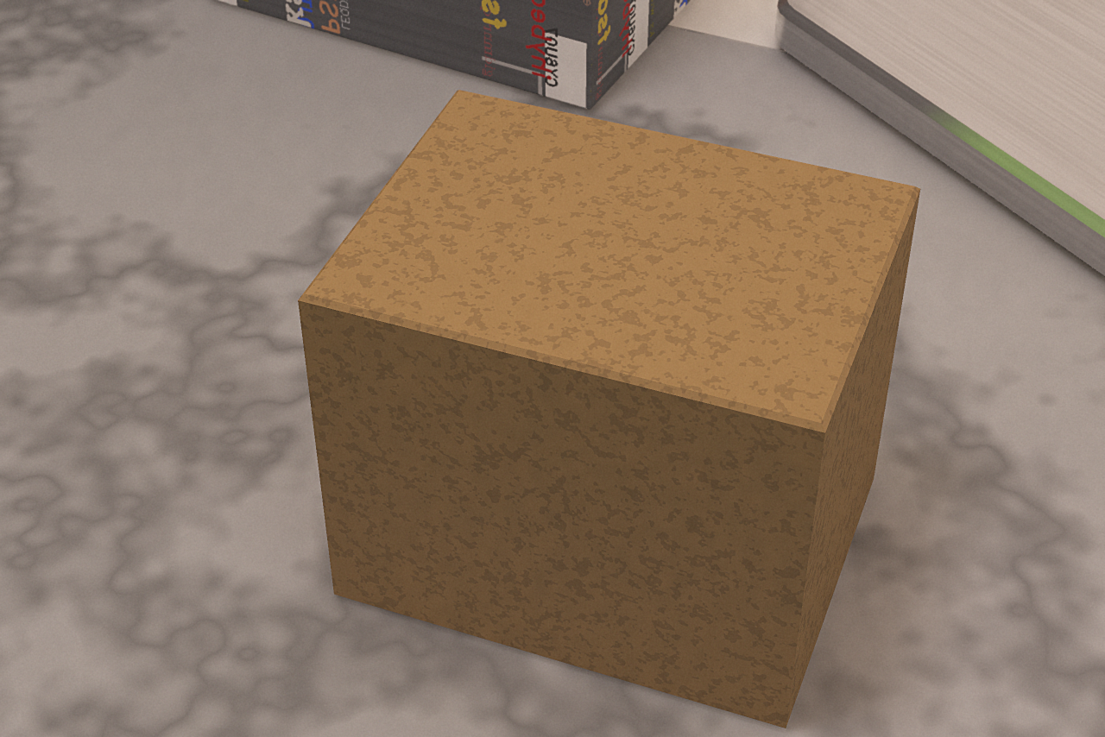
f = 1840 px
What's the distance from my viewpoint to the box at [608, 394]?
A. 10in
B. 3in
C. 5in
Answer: A
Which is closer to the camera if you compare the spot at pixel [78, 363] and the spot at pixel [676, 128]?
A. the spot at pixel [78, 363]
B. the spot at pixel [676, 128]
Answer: A
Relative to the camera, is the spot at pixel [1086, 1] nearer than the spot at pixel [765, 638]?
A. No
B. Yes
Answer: A
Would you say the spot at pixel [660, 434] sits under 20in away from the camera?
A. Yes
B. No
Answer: A
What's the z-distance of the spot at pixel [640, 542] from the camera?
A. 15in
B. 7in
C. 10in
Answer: C
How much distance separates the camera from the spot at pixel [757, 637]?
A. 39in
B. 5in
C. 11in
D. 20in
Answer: C
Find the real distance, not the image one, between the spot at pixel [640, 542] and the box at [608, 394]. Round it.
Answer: 1in
